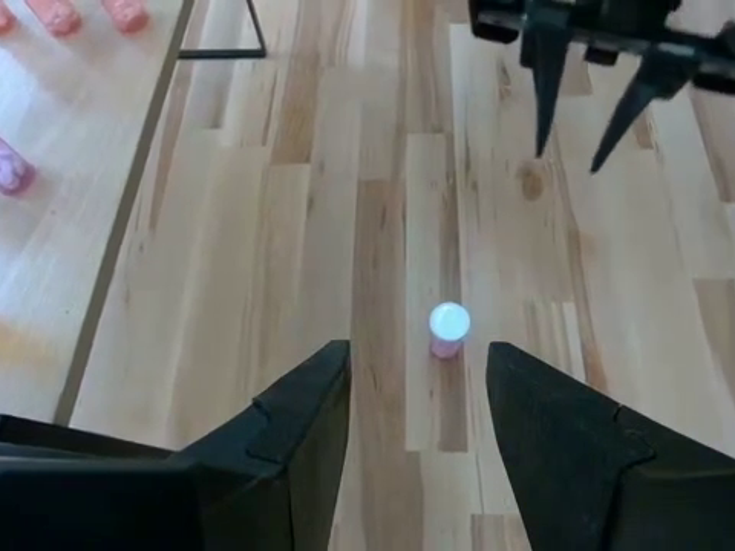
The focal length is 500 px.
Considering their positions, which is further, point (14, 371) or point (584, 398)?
point (14, 371)

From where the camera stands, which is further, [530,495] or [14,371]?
[14,371]

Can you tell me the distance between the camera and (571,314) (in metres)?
0.377

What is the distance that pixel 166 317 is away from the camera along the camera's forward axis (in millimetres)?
407

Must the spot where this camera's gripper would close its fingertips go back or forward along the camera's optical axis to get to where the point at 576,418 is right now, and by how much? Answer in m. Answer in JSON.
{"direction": "back", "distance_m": 0.039}

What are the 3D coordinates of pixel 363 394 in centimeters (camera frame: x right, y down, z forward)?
(-0.2, 8.8, 36.8)

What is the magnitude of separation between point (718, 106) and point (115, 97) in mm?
557

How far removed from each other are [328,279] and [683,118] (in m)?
0.352

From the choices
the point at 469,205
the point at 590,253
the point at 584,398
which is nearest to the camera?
the point at 584,398

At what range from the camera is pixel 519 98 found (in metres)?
0.463

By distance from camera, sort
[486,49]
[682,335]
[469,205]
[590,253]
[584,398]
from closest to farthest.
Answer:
1. [584,398]
2. [682,335]
3. [590,253]
4. [469,205]
5. [486,49]

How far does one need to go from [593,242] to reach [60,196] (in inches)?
17.75

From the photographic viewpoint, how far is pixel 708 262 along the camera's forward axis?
1.256 ft

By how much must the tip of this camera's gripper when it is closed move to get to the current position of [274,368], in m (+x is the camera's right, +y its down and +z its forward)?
(-0.084, 0.051, 0.273)

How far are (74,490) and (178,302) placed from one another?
0.401 m

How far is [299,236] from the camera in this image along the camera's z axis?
42.6 cm

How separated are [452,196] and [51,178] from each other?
1.153 feet

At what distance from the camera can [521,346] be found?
0.371m

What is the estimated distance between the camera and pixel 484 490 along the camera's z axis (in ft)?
1.097

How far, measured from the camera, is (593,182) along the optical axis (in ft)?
1.381

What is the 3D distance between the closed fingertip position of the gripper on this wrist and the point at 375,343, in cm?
27.5

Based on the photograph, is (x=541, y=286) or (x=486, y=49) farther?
(x=486, y=49)

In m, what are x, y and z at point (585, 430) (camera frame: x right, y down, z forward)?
(0.030, 0.021, 0.066)

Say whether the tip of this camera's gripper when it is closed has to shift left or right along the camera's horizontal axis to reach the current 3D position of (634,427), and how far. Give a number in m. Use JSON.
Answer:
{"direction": "right", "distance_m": 0.023}

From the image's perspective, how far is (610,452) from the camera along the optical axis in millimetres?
61

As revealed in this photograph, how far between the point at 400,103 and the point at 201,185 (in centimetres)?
20.1

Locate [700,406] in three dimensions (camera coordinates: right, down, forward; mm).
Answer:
(237, 93, 342)
